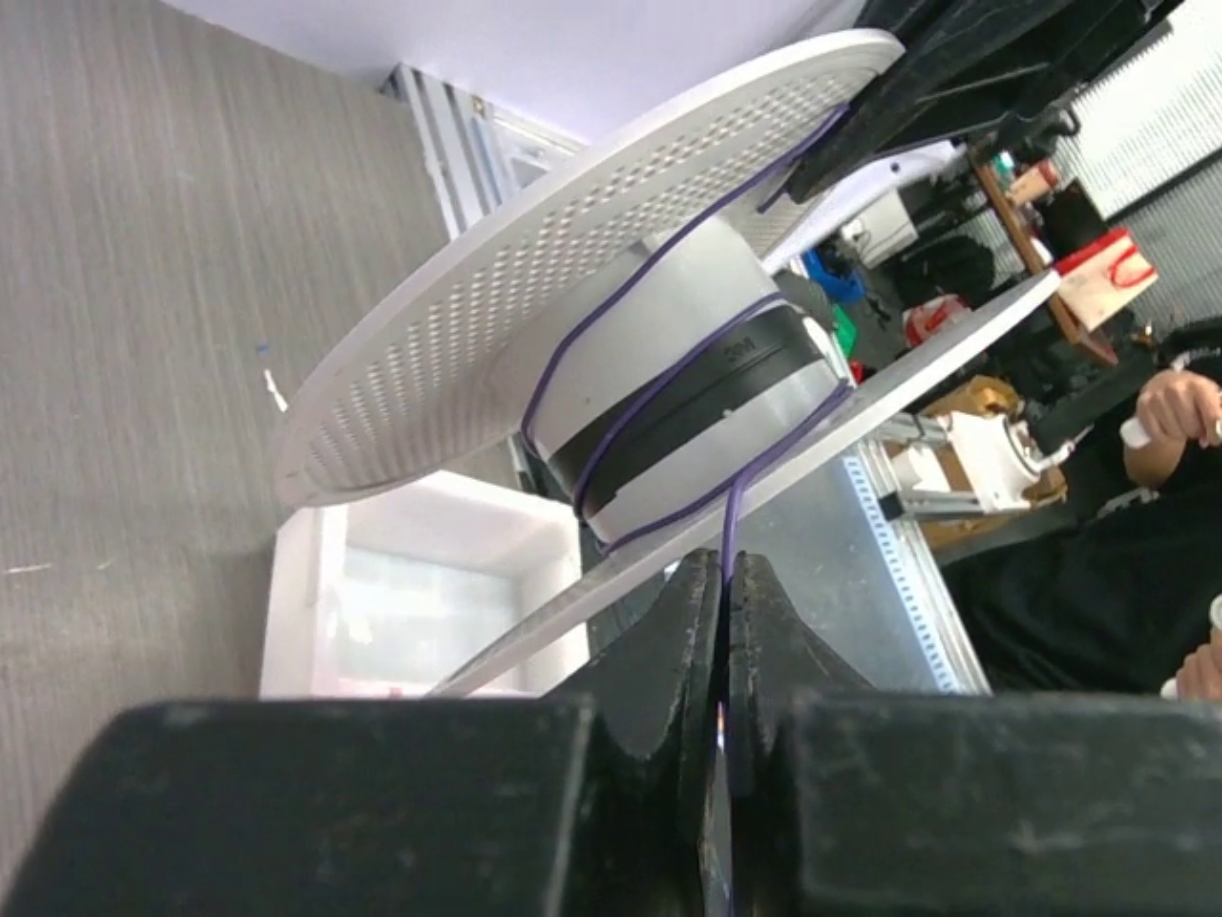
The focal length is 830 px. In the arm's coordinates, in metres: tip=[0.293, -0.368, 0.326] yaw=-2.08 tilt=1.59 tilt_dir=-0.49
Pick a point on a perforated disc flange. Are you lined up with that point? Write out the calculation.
Perforated disc flange: pixel (401, 402)
Where the gripper would land, going straight down: (166, 893)
Error right in the picture: about -0.049 m (measured parallel to the ground, though from here the point appears right of the landing spot)
Error up in the picture: about 0.044 m
Picture right, in the arm's axes = (cos(yaw), sin(yaw)) = (cos(-2.08), sin(-2.08)) = (-0.487, -0.873)
Picture up, in the arm's axes = (-sin(yaw), cos(yaw)) = (0.873, -0.487)
Move = error right * picture right + error up * picture up = -0.049 * (-0.487, -0.873) + 0.044 * (0.873, -0.487) = (0.062, 0.021) m
Goal = tip + move = (0.293, -0.368) + (0.062, 0.021) = (0.355, -0.347) m
Distance to move = sqrt(0.062^2 + 0.021^2) = 0.065 m
Lined up (within 0.02 m)? 0.065 >= 0.02, so no
